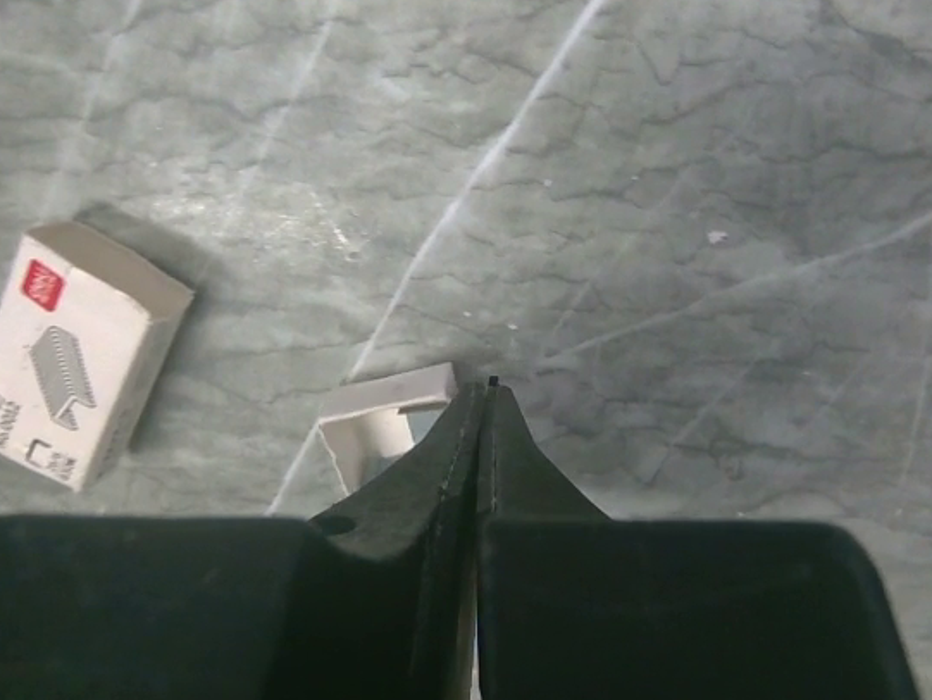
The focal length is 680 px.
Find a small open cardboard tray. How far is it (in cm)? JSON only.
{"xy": [390, 392], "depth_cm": 15.3}
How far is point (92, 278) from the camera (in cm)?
13.3
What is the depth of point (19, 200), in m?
0.146
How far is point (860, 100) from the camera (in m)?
0.133
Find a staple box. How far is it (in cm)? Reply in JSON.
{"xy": [74, 352], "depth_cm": 13.9}
